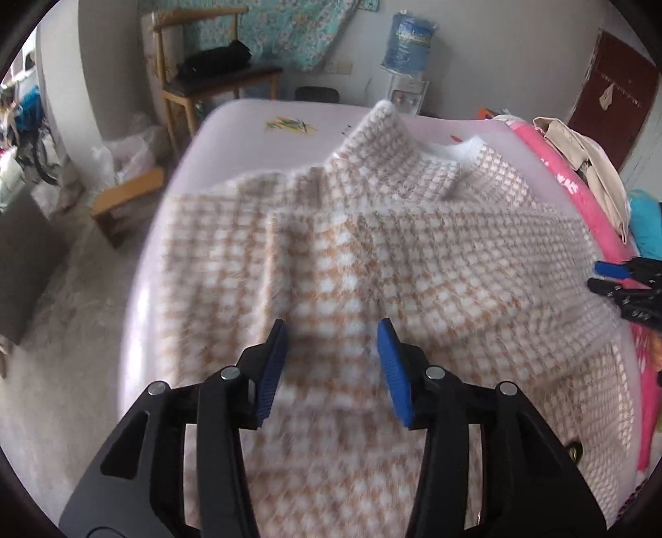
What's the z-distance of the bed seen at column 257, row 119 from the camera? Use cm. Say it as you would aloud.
Twenty-eight centimetres.
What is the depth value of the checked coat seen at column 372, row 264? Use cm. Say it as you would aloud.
Fourteen centimetres.
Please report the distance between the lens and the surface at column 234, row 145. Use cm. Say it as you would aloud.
Twenty-four centimetres.
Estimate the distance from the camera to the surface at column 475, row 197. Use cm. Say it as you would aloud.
Twenty-two centimetres.
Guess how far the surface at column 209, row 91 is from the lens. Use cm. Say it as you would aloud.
Fifty-eight centimetres.
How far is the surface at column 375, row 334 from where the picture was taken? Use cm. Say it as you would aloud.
Twelve centimetres.
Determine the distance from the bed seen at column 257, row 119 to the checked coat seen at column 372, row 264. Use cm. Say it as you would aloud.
Twenty-six centimetres.
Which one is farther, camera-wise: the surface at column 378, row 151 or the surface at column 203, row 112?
The surface at column 203, row 112.
